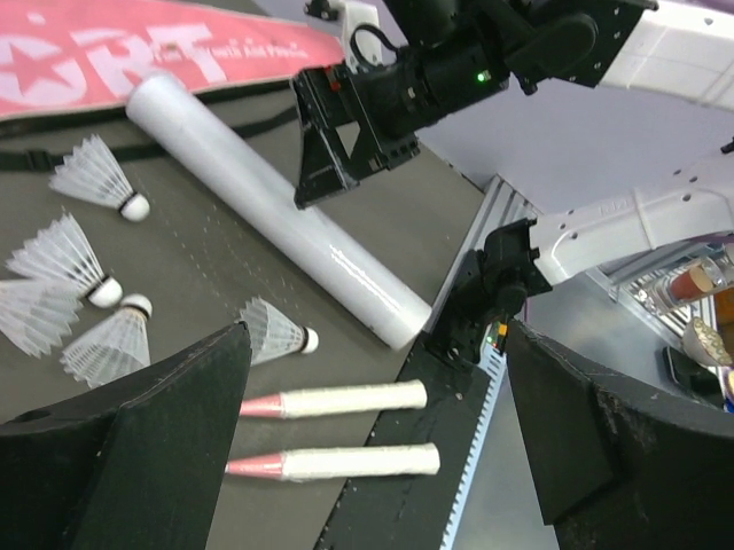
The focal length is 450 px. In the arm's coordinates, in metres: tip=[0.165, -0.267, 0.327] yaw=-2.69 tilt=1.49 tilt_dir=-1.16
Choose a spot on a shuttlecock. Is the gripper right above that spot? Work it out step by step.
Shuttlecock: pixel (112, 350)
Where the gripper would land: (215, 482)
Error right in the image: about -0.102 m
Error up in the image: about 0.077 m
Image right, in the arm's axes = (cos(yaw), sin(yaw)) = (cos(-2.69), sin(-2.69)) = (-0.900, -0.436)
Image up, in the arm's axes = (-sin(yaw), cos(yaw)) = (0.436, -0.900)
Move = error right * image right + error up * image up = -0.102 * (-0.900, -0.436) + 0.077 * (0.436, -0.900) = (0.125, -0.025) m
Goal = tip + move = (0.165, -0.267) + (0.125, -0.025) = (0.290, -0.292) m
Distance to move = sqrt(0.125^2 + (-0.025)^2) = 0.127 m
Lined up (within 0.02 m)? 0.127 >= 0.02, so no
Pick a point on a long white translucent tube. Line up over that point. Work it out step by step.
Long white translucent tube: pixel (162, 108)
Where the gripper would land: (215, 482)
Error right in the image: about -0.136 m
Error up in the image: about 0.335 m
Image right, in the arm's axes = (cos(yaw), sin(yaw)) = (cos(-2.69), sin(-2.69)) = (-0.900, -0.436)
Image up, in the arm's axes = (-sin(yaw), cos(yaw)) = (0.436, -0.900)
Move = error right * image right + error up * image up = -0.136 * (-0.900, -0.436) + 0.335 * (0.436, -0.900) = (0.268, -0.242) m
Goal = tip + move = (0.165, -0.267) + (0.268, -0.242) = (0.433, -0.509) m
Distance to move = sqrt(0.268^2 + (-0.242)^2) = 0.361 m
Lined up already (within 0.02 m)? 0.361 >= 0.02, so no
